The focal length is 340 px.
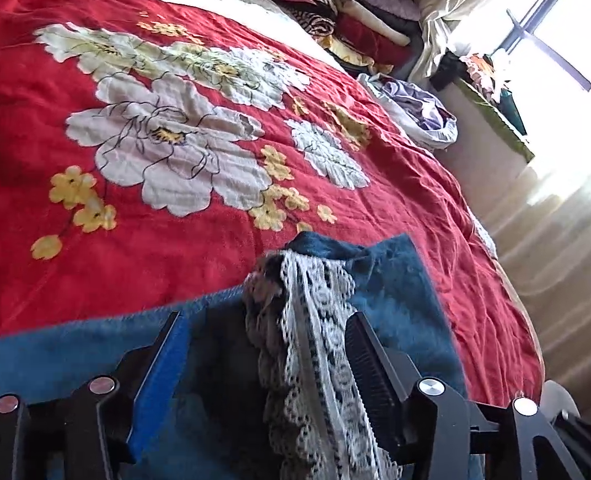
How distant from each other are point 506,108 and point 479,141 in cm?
39.0

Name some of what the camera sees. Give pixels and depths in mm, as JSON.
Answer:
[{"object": "loose lilac garment", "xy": [420, 108], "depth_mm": 1535}]

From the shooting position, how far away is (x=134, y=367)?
0.256ft

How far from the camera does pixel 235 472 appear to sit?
0.390 ft

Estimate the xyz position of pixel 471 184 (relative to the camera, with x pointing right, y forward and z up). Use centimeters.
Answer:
(94.0, 161.7, 29.1)

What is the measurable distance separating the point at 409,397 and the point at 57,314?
0.456ft

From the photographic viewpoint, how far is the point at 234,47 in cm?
46.9

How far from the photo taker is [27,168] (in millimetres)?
146

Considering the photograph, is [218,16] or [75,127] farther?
[218,16]

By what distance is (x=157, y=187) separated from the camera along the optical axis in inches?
7.68

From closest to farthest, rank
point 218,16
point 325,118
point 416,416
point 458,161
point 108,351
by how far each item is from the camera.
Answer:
point 416,416
point 108,351
point 325,118
point 218,16
point 458,161

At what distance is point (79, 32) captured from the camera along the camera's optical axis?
0.796 ft

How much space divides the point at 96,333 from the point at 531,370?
0.49m

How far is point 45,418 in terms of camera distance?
58 millimetres

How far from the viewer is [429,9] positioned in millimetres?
1561

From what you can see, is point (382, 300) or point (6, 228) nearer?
point (6, 228)

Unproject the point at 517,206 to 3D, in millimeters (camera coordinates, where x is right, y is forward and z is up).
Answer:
(1038, 1333, 150)

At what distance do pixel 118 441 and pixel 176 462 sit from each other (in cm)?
6.5
